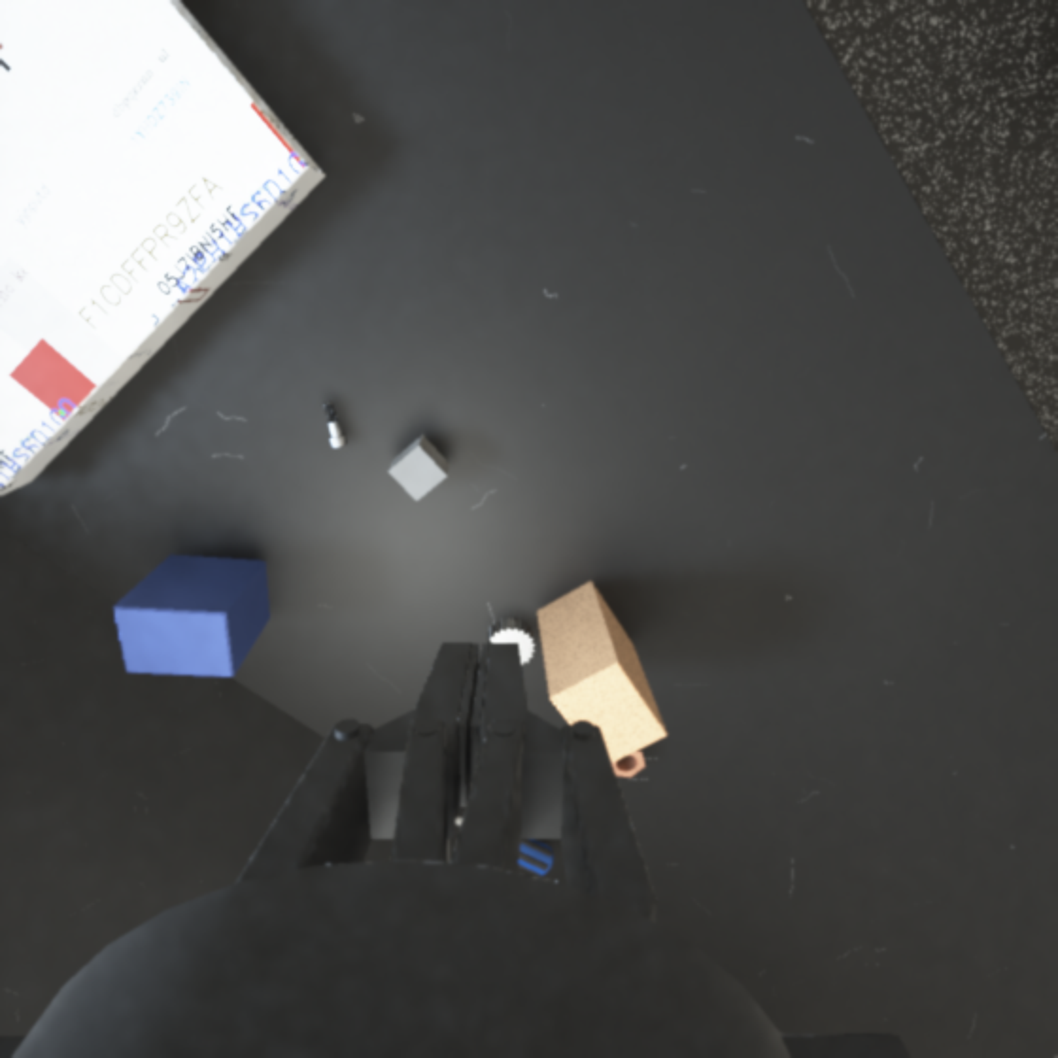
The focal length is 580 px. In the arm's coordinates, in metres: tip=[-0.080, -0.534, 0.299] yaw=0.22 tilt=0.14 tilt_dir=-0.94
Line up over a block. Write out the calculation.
Block: pixel (420, 467)
Spot straight below the gripper: (484, 447)
Error right in the picture: about -0.035 m
Error up in the picture: about -0.005 m
Picture right, in the arm's axes = (cos(yaw), sin(yaw)) = (cos(0.22), sin(0.22)) = (0.976, 0.218)
Picture up, in the arm's axes = (-sin(yaw), cos(yaw)) = (-0.218, 0.976)
Move = error right * picture right + error up * picture up = -0.035 * (0.976, 0.218) + (-0.005) * (-0.218, 0.976) = (-0.033, -0.013) m
New position = tip + move = (-0.080, -0.534) + (-0.033, -0.013) = (-0.113, -0.547) m
Length of the move = sqrt((-0.033)^2 + (-0.013)^2) = 0.035 m
Lined up to begin with (within 0.02 m)? 0.035 >= 0.02, so no
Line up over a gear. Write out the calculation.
Gear: pixel (512, 633)
Spot straight below the gripper: (484, 447)
Error right in the picture: about 0.017 m
Error up in the picture: about -0.124 m
Picture right, in the arm's axes = (cos(yaw), sin(yaw)) = (cos(0.22), sin(0.22)) = (0.976, 0.218)
Picture up, in the arm's axes = (-sin(yaw), cos(yaw)) = (-0.218, 0.976)
Move = error right * picture right + error up * picture up = 0.017 * (0.976, 0.218) + (-0.124) * (-0.218, 0.976) = (0.044, -0.117) m
New position = tip + move = (-0.080, -0.534) + (0.044, -0.117) = (-0.036, -0.651) m
Length of the move = sqrt(0.044^2 + (-0.117)^2) = 0.125 m
Lined up to begin with (within 0.02 m)? 0.125 >= 0.02, so no
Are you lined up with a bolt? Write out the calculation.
Bolt: pixel (335, 426)
Spot straight below the gripper: (484, 447)
Error right in the picture: about -0.084 m
Error up in the picture: about 0.015 m
Picture right, in the arm's axes = (cos(yaw), sin(yaw)) = (cos(0.22), sin(0.22)) = (0.976, 0.218)
Picture up, in the arm's axes = (-sin(yaw), cos(yaw)) = (-0.218, 0.976)
Move = error right * picture right + error up * picture up = -0.084 * (0.976, 0.218) + 0.015 * (-0.218, 0.976) = (-0.085, -0.004) m
New position = tip + move = (-0.080, -0.534) + (-0.085, -0.004) = (-0.165, -0.538) m
Length of the move = sqrt((-0.085)^2 + (-0.004)^2) = 0.085 m
Lined up (within 0.02 m)? 0.085 >= 0.02, so no
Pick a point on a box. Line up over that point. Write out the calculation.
Box: pixel (597, 671)
Spot straight below the gripper: (484, 447)
Error right in the picture: about 0.060 m
Error up in the picture: about -0.098 m
Picture right, in the arm's axes = (cos(yaw), sin(yaw)) = (cos(0.22), sin(0.22)) = (0.976, 0.218)
Picture up, in the arm's axes = (-sin(yaw), cos(yaw)) = (-0.218, 0.976)
Move = error right * picture right + error up * picture up = 0.060 * (0.976, 0.218) + (-0.098) * (-0.218, 0.976) = (0.080, -0.083) m
New position = tip + move = (-0.080, -0.534) + (0.080, -0.083) = (0.000, -0.617) m
Length of the move = sqrt(0.080^2 + (-0.083)^2) = 0.115 m
Lined up to begin with (within 0.02 m)? 0.115 >= 0.02, so no
